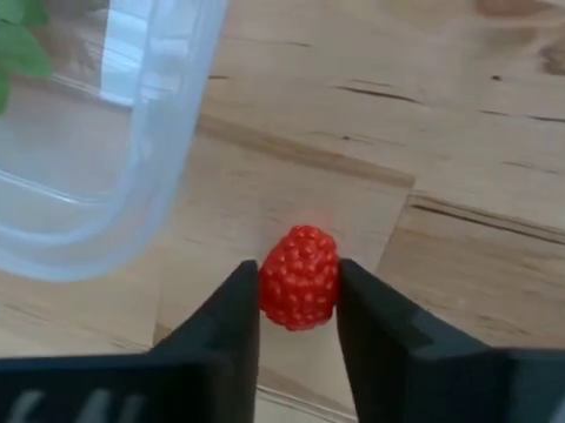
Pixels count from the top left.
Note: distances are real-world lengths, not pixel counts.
Point x=140, y=401 from point x=480, y=44, distance? No need to be exact. Tell me briefly.
=> From point x=140, y=401 to point x=480, y=44 it is 0.10 metres.
Where along the depth axis is point x=140, y=401, counting from the camera? No need to be exact. Use a full sentence.
=> Seen from the camera, point x=140, y=401 lies at a depth of 0.04 metres.
Estimate how far from the lens point x=497, y=291 is. No need to be exact. Use a full sentence.
=> Relative to the camera, point x=497, y=291 sits at a depth of 0.11 metres.
Say how far point x=434, y=84 is from point x=453, y=308. No need to be exact. Use a full sentence.
=> The direct distance between point x=434, y=84 and point x=453, y=308 works out to 0.06 metres.
